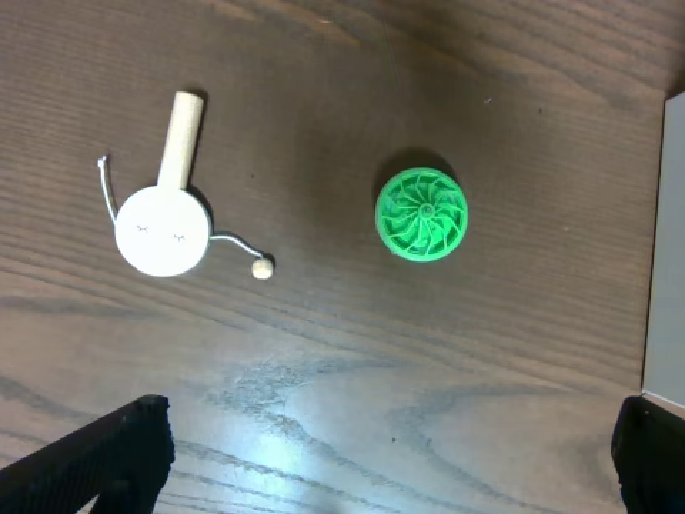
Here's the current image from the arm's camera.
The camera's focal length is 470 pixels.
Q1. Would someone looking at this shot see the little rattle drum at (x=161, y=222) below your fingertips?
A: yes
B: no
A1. B: no

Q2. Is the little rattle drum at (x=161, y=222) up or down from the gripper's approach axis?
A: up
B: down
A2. B: down

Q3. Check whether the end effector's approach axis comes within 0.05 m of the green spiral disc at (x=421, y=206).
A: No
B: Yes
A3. B: Yes

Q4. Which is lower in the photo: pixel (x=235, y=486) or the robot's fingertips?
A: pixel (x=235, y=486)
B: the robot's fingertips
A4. A: pixel (x=235, y=486)

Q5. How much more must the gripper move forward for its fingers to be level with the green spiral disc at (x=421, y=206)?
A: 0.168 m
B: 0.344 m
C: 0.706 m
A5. A: 0.168 m

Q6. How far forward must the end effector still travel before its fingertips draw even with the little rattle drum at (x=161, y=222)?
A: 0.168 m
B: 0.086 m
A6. A: 0.168 m

